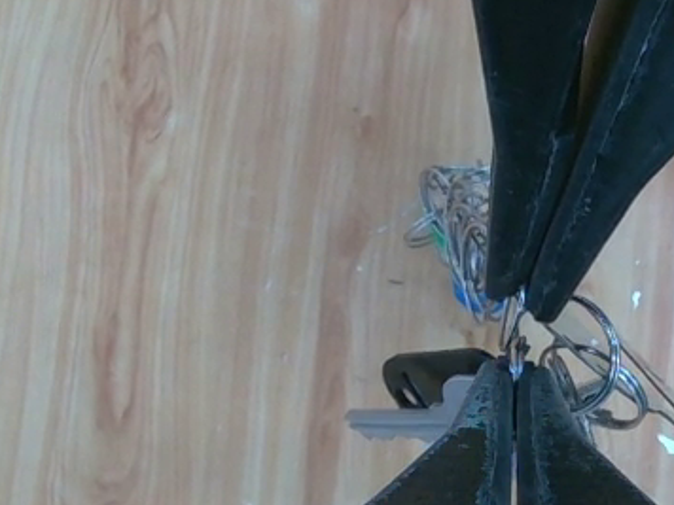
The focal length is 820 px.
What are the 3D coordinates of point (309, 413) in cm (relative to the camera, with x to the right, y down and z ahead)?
(-1.0, 6.9, 36.0)

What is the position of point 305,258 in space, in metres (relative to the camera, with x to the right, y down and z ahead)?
(-0.012, 0.003, 0.372)

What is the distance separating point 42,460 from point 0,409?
3.0 centimetres

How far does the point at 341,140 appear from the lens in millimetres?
376

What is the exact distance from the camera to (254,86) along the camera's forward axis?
15.38 inches

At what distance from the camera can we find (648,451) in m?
0.32

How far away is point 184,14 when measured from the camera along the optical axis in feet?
1.33

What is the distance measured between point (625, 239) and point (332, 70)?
0.15m

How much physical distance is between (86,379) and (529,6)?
336 millimetres

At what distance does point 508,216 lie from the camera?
0.399ft

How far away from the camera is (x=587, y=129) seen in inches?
4.10

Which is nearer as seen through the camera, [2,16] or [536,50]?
[536,50]

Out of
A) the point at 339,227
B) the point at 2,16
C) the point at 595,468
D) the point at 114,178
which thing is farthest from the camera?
the point at 2,16

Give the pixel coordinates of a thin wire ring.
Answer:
(514, 341)

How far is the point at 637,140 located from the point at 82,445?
0.33 meters

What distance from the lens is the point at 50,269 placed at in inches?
15.83

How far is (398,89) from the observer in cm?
37.3

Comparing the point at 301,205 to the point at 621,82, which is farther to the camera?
the point at 301,205
